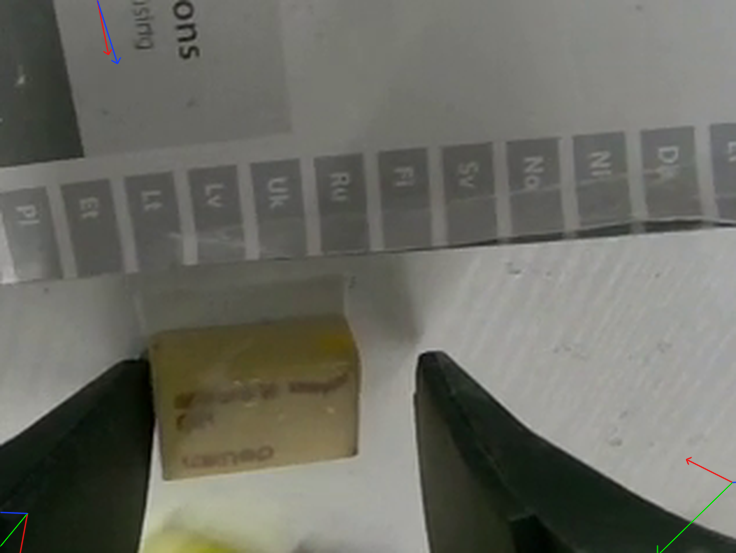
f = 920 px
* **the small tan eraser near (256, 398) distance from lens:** 14.3 cm
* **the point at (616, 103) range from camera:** 10.8 cm
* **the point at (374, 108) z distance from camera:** 10.9 cm
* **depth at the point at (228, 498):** 16.8 cm
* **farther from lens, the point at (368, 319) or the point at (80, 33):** the point at (368, 319)
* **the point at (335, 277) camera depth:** 14.7 cm
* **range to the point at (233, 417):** 14.4 cm
